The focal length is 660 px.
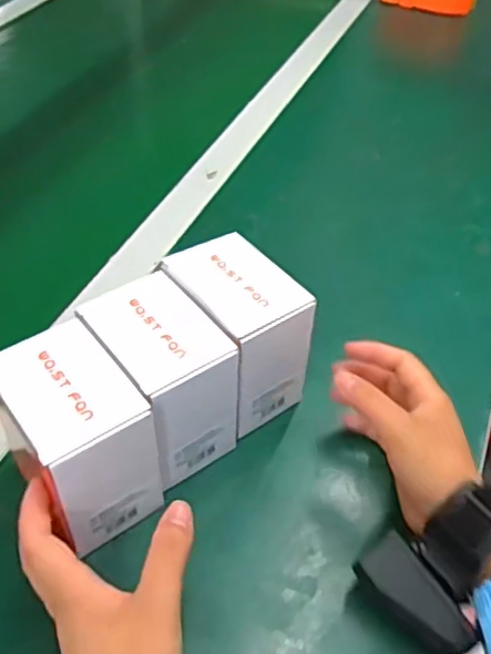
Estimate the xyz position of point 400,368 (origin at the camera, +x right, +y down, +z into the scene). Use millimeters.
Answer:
(98, 26, 420)

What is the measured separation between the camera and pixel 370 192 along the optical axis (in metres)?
0.673

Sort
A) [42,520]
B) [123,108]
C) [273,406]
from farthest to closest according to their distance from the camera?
[123,108]
[273,406]
[42,520]

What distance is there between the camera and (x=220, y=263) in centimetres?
43.5

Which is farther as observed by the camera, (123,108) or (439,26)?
(123,108)

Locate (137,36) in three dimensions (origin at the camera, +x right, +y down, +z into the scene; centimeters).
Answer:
(-20.8, -56.3, 128.4)

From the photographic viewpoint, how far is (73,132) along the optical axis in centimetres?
119.6

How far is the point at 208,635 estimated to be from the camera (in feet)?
1.281

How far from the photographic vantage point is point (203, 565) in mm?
413

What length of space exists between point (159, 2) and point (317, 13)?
276 millimetres

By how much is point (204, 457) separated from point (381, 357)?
0.133 metres

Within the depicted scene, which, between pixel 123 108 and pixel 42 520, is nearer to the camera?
pixel 42 520

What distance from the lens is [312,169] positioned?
69.6cm

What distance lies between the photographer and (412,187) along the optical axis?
678 millimetres

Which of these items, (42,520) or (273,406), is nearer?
(42,520)

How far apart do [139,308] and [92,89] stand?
94.3cm

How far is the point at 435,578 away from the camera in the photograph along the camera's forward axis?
35.9cm

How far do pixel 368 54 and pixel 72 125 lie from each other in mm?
553

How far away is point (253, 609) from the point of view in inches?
16.27

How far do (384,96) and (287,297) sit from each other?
495 mm

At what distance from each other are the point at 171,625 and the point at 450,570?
0.509ft

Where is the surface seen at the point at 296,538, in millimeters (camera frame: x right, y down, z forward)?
(34, 143, 449)

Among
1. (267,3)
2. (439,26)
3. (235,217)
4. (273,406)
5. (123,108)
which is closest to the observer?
(273,406)
